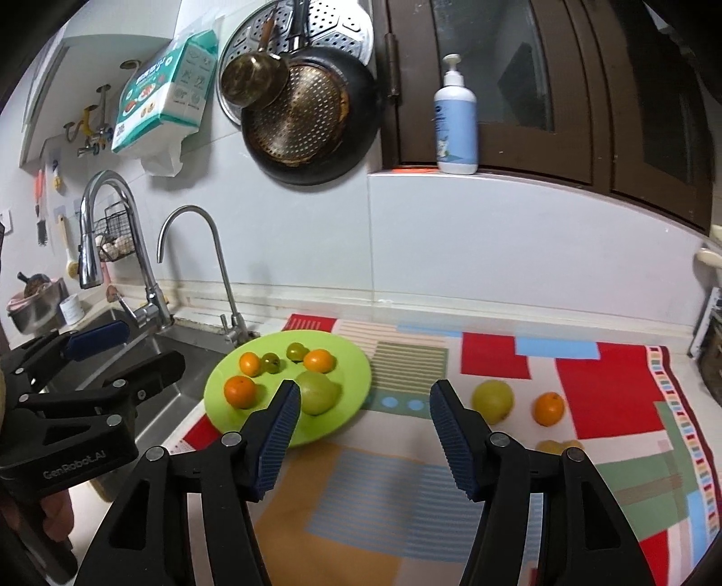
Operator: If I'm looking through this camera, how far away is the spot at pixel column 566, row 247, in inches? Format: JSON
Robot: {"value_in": 12.8}
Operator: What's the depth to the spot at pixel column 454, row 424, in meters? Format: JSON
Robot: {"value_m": 0.088}
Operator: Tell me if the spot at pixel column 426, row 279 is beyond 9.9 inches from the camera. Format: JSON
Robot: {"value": true}
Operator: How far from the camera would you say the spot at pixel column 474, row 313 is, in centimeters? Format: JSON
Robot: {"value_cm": 40.9}
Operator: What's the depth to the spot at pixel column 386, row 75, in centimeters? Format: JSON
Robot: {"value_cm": 32.5}
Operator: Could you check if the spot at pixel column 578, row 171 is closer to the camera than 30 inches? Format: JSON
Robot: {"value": true}
